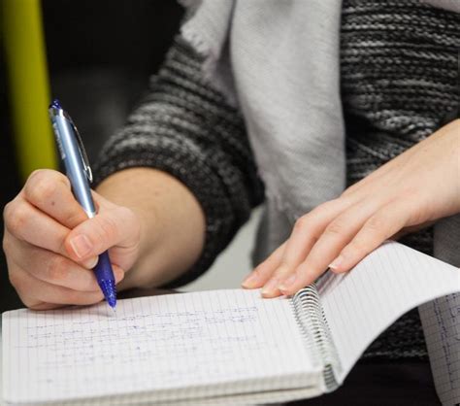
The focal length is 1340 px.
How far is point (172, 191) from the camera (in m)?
0.959
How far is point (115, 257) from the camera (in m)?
0.826
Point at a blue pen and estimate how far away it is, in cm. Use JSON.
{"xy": [82, 186], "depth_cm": 80.1}
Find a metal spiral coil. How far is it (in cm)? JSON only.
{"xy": [316, 333], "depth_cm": 75.1}
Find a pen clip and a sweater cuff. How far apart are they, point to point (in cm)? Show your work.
Pen clip: at (81, 150), depth ≈ 82.3 cm
Sweater cuff: at (185, 173), depth ≈ 97.2 cm
Difference in the image plane ≈ 6.1 cm
Depth difference = 97.2 − 82.3 = 14.9 cm
Distance = √(difference in the image plane² + depth difference²) = √(6.1² + 14.9²) = 16.1 cm
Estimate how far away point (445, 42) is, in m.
0.891
